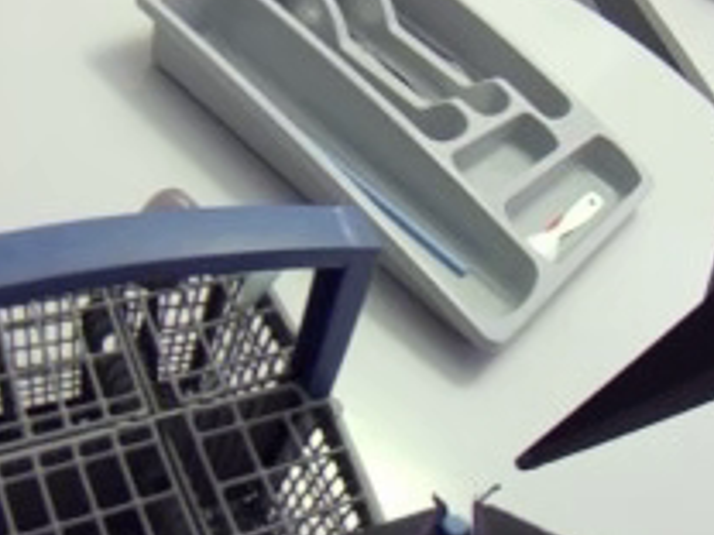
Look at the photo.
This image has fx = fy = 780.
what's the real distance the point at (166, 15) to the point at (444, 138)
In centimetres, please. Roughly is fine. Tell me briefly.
They're about 23cm apart.
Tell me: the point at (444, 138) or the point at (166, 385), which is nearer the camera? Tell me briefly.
Looks like the point at (166, 385).
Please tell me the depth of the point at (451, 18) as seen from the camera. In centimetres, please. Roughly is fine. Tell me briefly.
69cm from the camera.
